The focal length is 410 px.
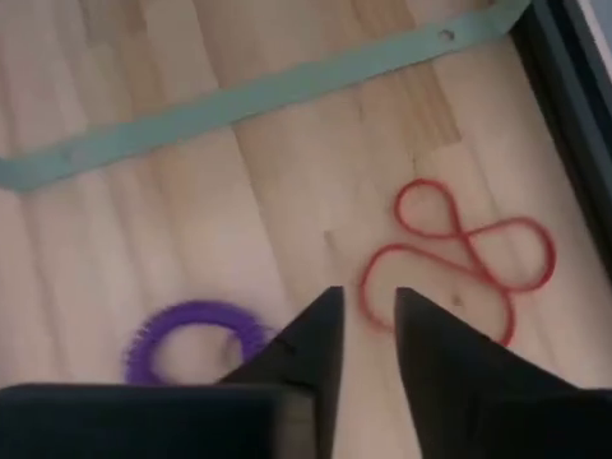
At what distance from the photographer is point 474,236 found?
166 millimetres

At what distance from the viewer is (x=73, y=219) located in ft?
0.583

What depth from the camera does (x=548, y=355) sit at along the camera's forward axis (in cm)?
15.9

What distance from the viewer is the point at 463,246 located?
166mm

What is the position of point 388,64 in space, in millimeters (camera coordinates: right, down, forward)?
(36, -72, 178)

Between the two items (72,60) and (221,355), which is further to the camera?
(72,60)

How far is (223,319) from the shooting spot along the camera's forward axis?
0.163m

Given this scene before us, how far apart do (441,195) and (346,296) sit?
0.190 feet

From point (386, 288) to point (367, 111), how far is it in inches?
2.99

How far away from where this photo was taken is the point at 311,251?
0.170m

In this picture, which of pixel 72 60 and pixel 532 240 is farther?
pixel 72 60

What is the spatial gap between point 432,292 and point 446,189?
4.3cm

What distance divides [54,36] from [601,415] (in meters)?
0.230

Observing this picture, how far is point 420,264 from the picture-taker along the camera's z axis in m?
0.167

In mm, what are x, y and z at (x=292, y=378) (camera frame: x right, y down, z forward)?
(-2, 22, 61)

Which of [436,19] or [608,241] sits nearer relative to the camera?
[608,241]

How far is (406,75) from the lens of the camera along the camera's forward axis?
0.582 feet

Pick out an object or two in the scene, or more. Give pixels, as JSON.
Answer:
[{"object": "purple coil ring", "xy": [194, 343]}, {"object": "red rubber band", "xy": [487, 278]}]
